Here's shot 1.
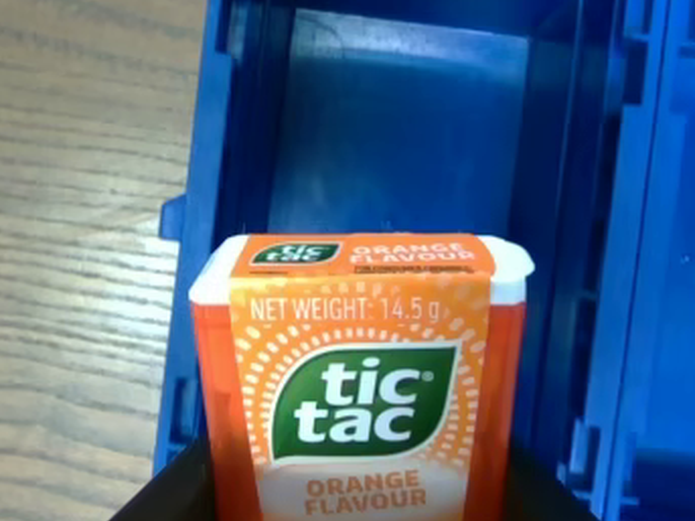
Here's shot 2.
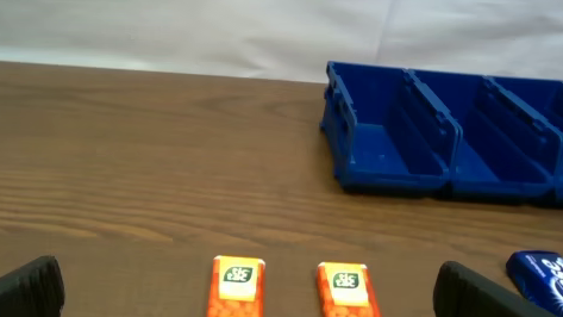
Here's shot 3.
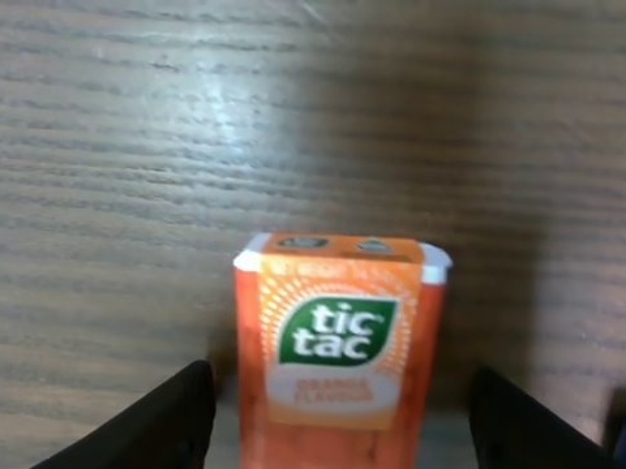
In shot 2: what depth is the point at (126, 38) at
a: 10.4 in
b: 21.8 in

b: 21.8 in

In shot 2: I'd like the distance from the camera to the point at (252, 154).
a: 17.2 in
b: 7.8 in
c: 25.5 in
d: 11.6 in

a: 17.2 in

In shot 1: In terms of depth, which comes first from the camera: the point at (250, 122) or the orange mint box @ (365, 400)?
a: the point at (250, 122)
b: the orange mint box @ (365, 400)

b: the orange mint box @ (365, 400)

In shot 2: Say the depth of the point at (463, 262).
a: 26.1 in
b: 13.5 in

b: 13.5 in

